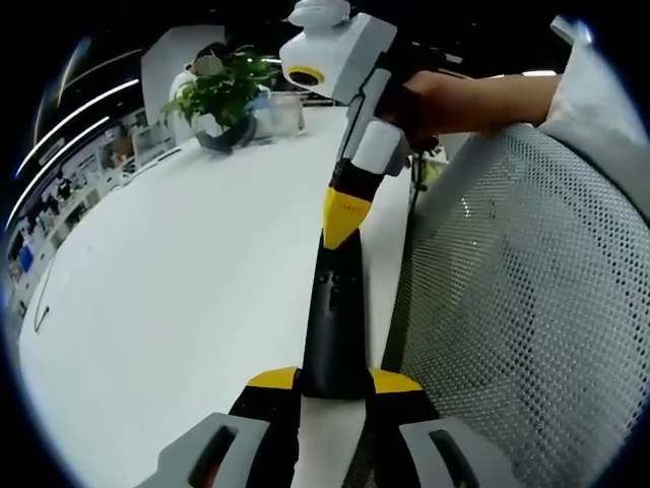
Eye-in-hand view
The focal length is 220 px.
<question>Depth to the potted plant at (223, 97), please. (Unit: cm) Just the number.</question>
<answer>40.0</answer>
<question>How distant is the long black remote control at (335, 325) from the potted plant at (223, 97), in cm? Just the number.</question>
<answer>64.6</answer>
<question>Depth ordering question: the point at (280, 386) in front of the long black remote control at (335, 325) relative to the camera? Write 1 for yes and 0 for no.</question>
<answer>1</answer>
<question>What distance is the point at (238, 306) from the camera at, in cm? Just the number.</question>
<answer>15.6</answer>
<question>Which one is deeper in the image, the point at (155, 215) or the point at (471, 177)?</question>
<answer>point at (155, 215)</answer>
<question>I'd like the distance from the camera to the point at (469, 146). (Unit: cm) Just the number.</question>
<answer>16.3</answer>
